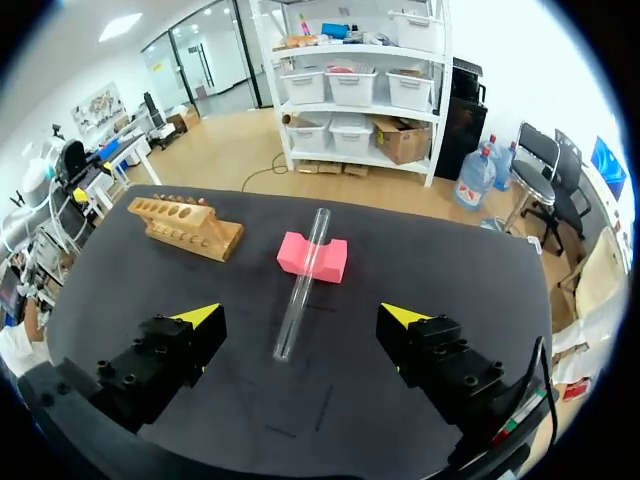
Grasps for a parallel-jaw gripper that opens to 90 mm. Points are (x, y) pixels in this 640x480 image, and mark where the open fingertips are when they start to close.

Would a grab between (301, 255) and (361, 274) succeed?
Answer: No

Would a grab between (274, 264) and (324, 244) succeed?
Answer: Yes

